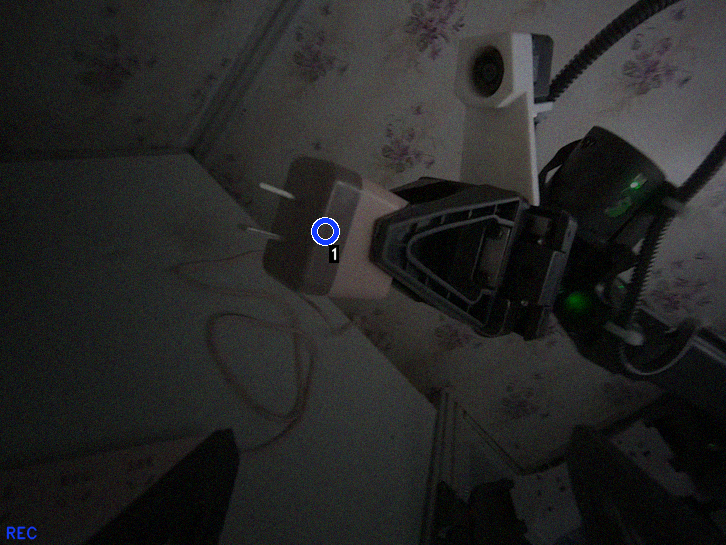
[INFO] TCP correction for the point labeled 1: 2.6 centimetres to the left, 4.3 centimetres up
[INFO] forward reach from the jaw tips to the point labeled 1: 4.0 centimetres
